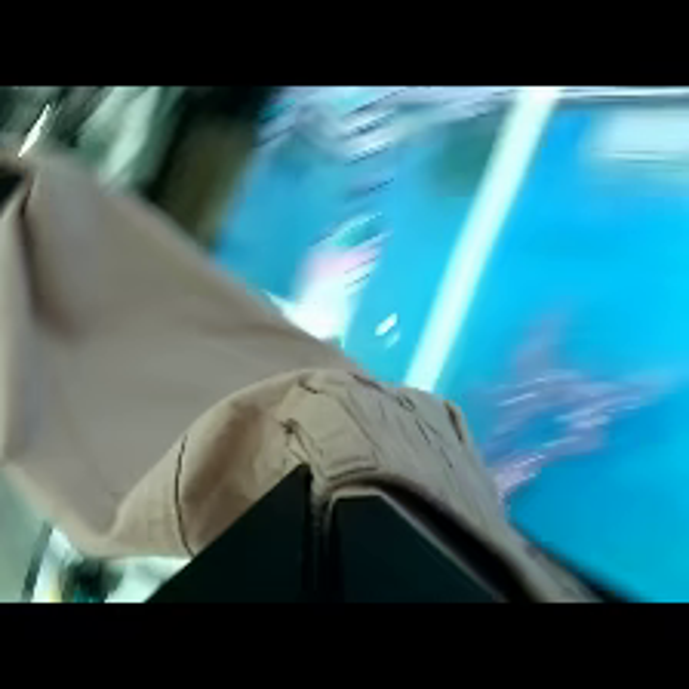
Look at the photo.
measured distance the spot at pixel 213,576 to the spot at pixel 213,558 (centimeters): 0.7
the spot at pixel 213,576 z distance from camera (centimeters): 13.2
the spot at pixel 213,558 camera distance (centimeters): 13.9
